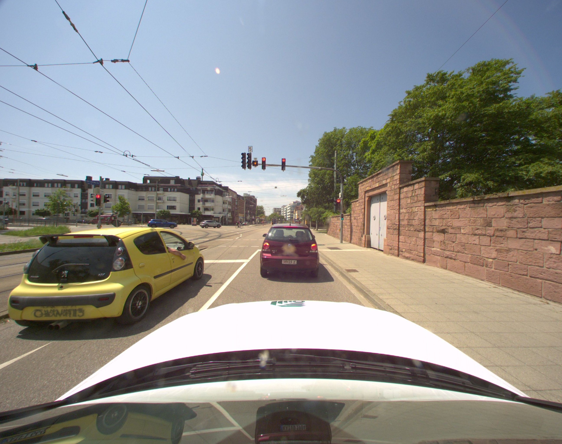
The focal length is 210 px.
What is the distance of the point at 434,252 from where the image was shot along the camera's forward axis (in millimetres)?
6488

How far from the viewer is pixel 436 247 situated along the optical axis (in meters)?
6.40

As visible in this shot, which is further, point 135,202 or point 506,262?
point 135,202

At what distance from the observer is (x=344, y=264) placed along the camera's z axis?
23.0 ft

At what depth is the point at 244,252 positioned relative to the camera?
10177 millimetres

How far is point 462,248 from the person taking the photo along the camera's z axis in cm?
549

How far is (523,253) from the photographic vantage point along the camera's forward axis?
13.3 ft

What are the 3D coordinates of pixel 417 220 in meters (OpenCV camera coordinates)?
(4.58, 0.00, 7.27)

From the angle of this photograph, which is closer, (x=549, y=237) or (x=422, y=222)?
(x=549, y=237)

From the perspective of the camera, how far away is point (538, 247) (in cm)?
382

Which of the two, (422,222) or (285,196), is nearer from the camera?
(422,222)

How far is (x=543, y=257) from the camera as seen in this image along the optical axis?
3.76 meters

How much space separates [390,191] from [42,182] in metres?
93.2

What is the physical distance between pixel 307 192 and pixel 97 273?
25.0 m

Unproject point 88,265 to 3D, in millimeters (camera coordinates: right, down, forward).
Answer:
(-2856, 641, 3056)

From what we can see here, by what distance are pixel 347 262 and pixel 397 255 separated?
262cm

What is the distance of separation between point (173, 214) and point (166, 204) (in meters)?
4.53

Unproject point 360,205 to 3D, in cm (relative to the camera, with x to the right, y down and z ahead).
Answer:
(464, -94, 1297)

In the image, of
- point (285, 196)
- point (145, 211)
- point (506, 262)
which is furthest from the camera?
point (145, 211)

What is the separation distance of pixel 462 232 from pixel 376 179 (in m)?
5.64

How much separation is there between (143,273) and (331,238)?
1697 cm

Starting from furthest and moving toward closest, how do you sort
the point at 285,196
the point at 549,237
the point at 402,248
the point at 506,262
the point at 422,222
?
1. the point at 285,196
2. the point at 402,248
3. the point at 422,222
4. the point at 506,262
5. the point at 549,237

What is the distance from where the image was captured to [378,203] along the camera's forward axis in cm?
1106
